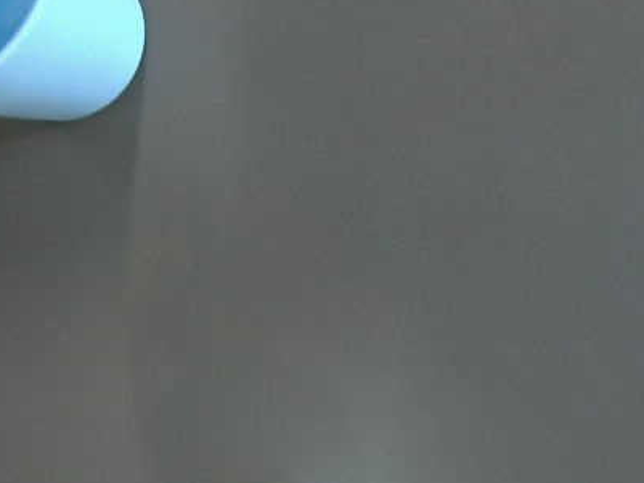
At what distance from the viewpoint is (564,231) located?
0.23m

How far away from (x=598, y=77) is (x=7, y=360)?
214 mm

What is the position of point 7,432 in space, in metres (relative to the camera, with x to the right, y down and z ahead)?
(-0.108, 0.066, 0.252)

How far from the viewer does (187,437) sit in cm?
24.3

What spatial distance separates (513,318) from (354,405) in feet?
0.18

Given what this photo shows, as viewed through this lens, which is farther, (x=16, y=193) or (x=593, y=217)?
(x=16, y=193)

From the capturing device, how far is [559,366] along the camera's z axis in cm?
22.8

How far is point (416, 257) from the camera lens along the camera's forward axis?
0.23m

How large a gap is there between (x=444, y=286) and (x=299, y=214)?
0.167 feet

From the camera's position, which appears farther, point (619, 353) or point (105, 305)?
point (105, 305)

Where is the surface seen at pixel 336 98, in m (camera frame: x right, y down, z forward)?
(0.005, -0.046, 0.238)

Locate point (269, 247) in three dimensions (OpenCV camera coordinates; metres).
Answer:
(-0.017, 0.002, 0.241)

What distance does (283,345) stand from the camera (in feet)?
0.79

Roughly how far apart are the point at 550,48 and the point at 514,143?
0.03 meters

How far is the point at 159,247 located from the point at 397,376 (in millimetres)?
88

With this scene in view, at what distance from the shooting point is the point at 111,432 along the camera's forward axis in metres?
0.25

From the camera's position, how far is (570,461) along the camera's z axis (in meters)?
0.23

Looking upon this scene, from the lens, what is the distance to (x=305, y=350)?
0.783 feet

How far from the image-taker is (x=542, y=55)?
230 millimetres

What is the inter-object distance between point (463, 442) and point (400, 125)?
100 mm
